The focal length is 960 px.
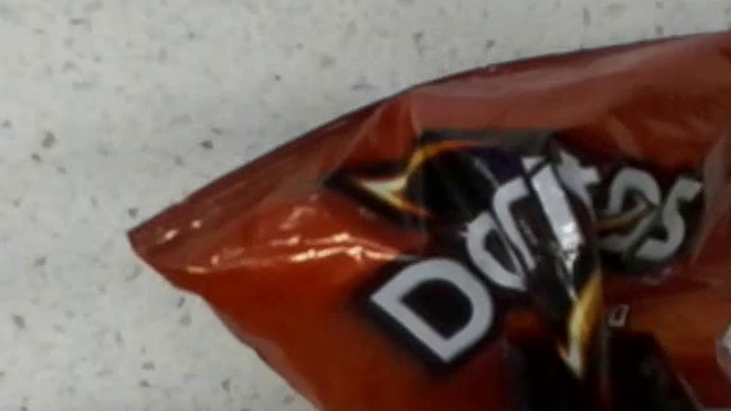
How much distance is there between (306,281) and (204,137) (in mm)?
57

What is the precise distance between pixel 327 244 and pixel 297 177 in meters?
0.014

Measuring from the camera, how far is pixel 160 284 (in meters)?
0.209

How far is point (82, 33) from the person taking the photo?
19.1 cm

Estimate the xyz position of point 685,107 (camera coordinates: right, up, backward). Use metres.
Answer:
(0.052, 0.016, -0.154)

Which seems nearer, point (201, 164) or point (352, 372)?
point (352, 372)

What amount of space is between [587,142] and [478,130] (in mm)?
17

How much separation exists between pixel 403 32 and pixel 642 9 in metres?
0.049

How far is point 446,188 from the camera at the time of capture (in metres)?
0.148

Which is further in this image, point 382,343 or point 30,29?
point 30,29

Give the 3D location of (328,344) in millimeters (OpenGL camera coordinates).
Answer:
(-6, -23, -157)

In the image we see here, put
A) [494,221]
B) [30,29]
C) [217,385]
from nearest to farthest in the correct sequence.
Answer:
[494,221] < [30,29] < [217,385]

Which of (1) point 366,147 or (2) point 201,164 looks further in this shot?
(2) point 201,164

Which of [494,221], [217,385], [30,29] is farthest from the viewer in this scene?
[217,385]

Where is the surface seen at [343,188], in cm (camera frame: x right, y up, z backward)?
(-0.3, 0.3, -15.3)

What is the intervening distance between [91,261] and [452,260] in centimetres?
9.2

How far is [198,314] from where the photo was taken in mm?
212

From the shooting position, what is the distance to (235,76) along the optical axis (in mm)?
195

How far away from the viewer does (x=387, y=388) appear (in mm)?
157

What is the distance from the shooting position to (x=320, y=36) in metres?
0.194

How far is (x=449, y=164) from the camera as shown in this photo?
0.148 m

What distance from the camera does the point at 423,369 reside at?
15.4 cm

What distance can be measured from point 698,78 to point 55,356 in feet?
0.478
